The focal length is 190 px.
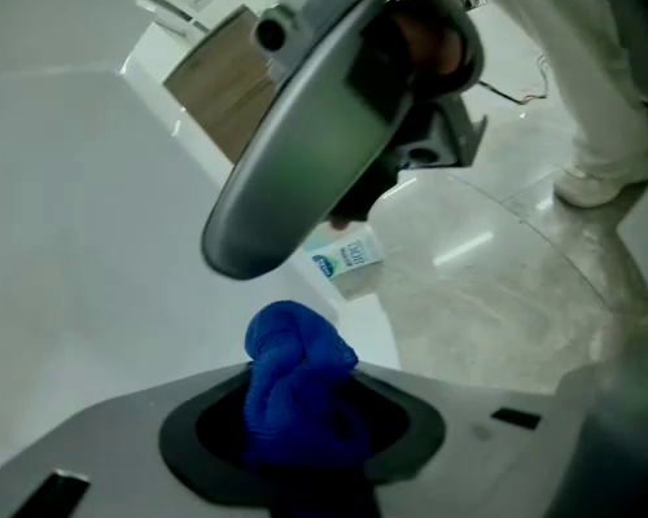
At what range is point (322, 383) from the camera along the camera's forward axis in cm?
8.1

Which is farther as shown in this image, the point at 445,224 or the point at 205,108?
the point at 205,108

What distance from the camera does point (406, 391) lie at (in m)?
0.069

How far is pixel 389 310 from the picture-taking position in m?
0.274

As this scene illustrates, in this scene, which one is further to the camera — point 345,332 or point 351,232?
point 351,232

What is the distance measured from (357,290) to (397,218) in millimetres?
190

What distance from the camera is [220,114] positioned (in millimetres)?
578

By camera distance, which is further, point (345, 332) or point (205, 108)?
point (205, 108)

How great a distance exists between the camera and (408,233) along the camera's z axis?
1.181 feet

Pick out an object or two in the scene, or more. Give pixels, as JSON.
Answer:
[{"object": "bunched blue cloth", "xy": [293, 367]}]

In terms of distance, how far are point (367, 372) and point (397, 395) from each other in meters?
0.024

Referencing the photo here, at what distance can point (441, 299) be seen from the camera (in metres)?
0.246

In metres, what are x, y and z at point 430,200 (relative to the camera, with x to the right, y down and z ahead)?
(0.229, -0.125, 0.393)

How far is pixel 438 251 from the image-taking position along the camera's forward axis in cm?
29.9

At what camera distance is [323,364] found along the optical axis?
0.086m

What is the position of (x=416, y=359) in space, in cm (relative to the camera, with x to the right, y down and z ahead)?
(11.2, 11.6, 20.9)

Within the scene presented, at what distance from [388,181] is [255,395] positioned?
14.4cm

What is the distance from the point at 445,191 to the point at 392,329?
12.81 inches
